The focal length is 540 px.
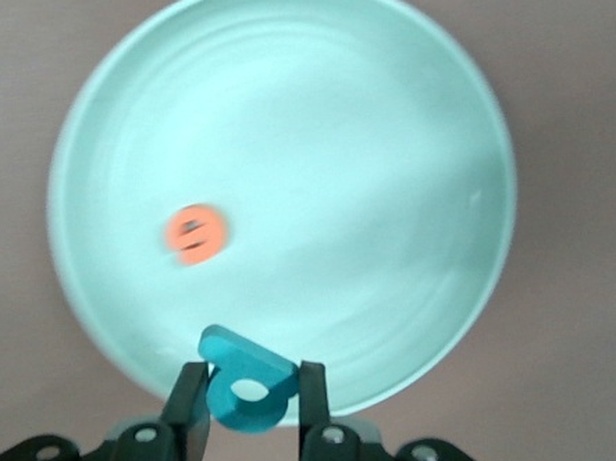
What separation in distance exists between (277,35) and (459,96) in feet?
0.276

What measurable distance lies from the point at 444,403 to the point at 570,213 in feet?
0.397

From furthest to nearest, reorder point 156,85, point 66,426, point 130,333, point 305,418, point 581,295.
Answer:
point 581,295
point 66,426
point 130,333
point 156,85
point 305,418

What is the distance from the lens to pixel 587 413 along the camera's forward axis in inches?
12.34

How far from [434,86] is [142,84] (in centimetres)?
12.7

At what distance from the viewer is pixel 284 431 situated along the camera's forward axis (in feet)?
0.948

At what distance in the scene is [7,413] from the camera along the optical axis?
264mm

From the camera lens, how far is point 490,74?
9.98 inches

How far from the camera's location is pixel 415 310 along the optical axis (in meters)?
0.269

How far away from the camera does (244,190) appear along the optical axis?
24.6cm

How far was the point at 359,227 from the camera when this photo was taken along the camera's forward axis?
259 mm

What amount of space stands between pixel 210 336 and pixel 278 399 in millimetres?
26

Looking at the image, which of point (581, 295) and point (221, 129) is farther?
point (581, 295)

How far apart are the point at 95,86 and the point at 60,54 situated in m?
0.034

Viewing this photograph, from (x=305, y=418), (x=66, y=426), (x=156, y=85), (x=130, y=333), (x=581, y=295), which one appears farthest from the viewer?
(x=581, y=295)

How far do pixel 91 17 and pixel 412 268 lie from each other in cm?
18.6

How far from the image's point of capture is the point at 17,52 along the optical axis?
22.1cm

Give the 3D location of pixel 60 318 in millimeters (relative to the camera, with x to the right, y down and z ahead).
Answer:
(-118, 42, 255)

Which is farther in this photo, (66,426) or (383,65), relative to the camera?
(66,426)

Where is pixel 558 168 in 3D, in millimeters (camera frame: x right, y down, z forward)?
(125, -31, 271)

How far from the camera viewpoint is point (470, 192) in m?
0.253

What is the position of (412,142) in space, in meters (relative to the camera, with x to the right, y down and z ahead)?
(0.048, -0.041, 0.250)

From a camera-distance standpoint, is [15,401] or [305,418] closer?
[305,418]
